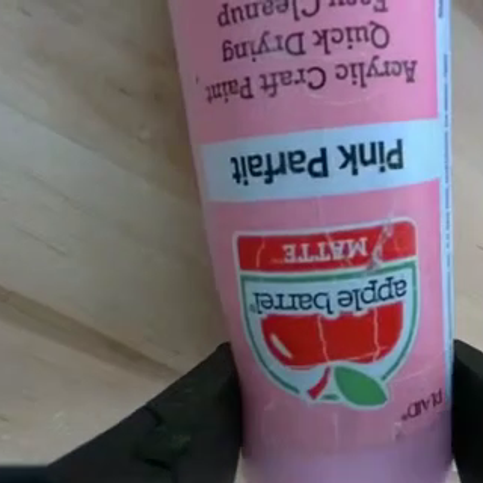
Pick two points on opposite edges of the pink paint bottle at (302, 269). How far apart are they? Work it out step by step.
True size ≈ 4.1 cm
Opposite edges: (216, 271), (452, 268)
Size in the image = √((452 − 216)² + (271 − 268)²) = 236 px
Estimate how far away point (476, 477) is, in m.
0.083
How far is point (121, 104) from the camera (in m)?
0.105
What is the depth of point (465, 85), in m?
0.122
